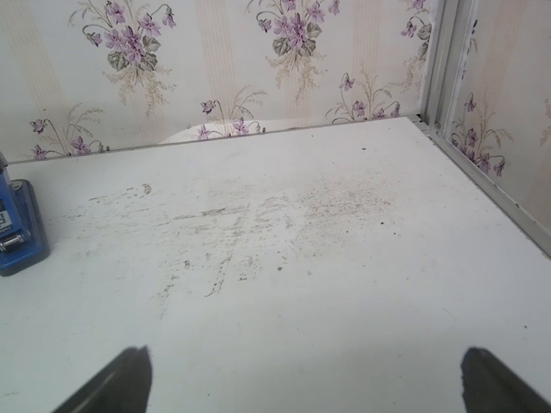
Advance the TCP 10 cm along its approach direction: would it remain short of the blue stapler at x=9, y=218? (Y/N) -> Y
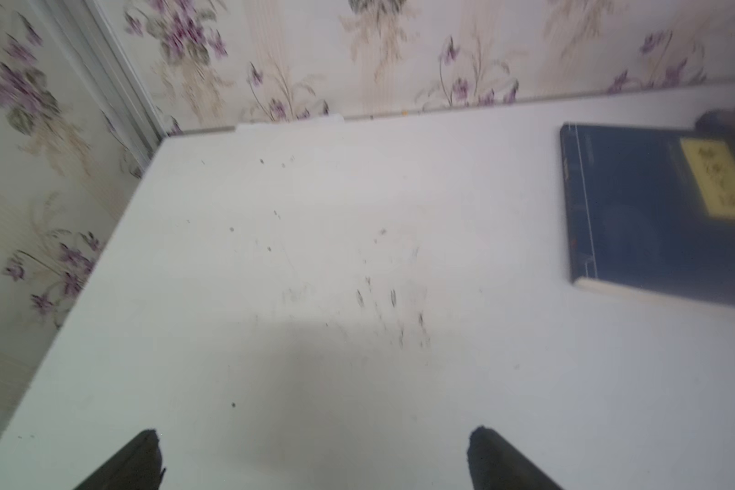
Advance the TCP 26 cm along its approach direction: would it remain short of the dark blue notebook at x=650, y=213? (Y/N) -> N
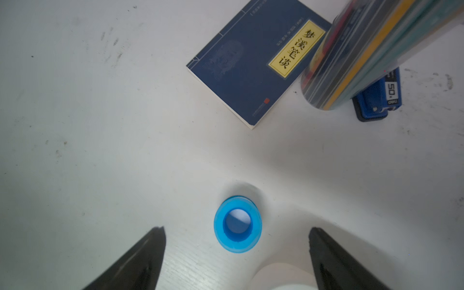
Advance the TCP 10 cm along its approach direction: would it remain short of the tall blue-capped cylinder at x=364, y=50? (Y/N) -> N
